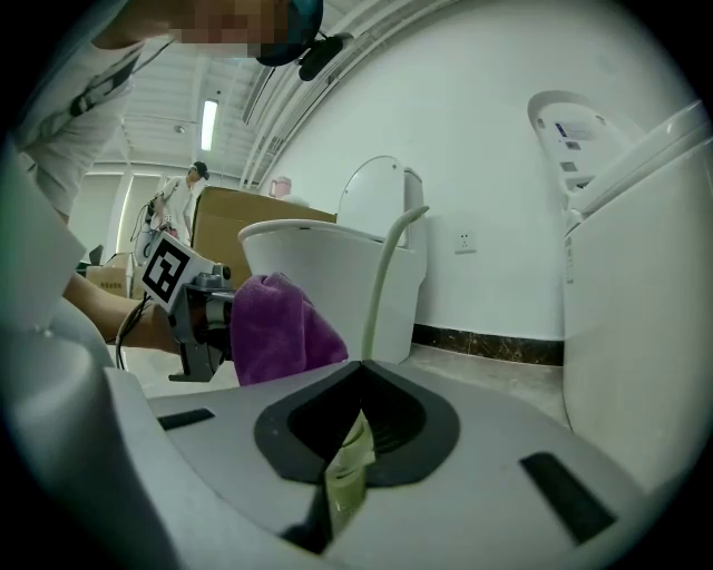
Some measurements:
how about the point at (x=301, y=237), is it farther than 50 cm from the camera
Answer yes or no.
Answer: no
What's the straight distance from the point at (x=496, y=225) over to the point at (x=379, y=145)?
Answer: ~87.6 cm
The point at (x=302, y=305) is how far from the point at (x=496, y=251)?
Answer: ~67.8 cm
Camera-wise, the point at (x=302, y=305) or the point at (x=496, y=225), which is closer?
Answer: the point at (x=302, y=305)
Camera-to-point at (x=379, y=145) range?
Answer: ~91.3 cm
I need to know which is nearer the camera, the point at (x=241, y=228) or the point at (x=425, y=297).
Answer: the point at (x=241, y=228)
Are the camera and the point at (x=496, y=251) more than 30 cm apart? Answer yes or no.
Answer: yes
